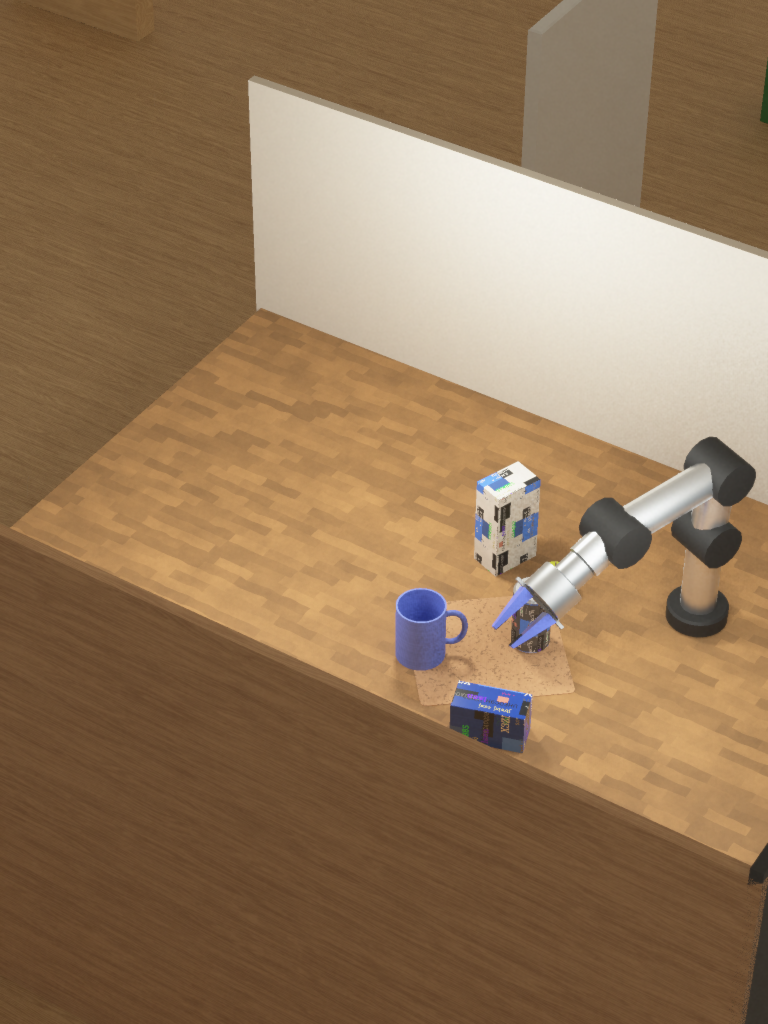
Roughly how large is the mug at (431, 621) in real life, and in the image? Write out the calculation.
Physical size: about 13.0 cm
Endpoints: (430, 668), (432, 590)
Size in pixels = sqrt((432 - 430)^2 + (668 - 590)^2) = 78 px
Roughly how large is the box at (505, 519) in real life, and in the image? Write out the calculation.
Physical size: about 19.5 cm
Endpoints: (503, 572), (509, 466)
Size in pixels = sqrt((509 - 503)^2 + (572 - 466)^2) = 106 px
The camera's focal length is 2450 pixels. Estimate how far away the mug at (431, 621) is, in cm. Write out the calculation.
Depth = focal length * physical size / size in pixels = 2450 * 13.0 / 78 = 408.3 cm
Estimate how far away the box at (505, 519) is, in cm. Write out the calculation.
Depth = focal length * physical size / size in pixels = 2450 * 19.5 / 106 = 450.7 cm
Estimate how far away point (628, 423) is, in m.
4.50
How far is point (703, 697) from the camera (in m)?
4.06
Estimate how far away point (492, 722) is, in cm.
393.0
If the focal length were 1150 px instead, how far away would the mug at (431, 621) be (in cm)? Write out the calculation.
Depth = focal length * physical size / size in pixels = 1150 * 13.0 / 78 = 191.7 cm
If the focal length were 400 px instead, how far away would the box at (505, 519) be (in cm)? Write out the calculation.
Depth = focal length * physical size / size in pixels = 400 * 19.5 / 106 = 73.6 cm
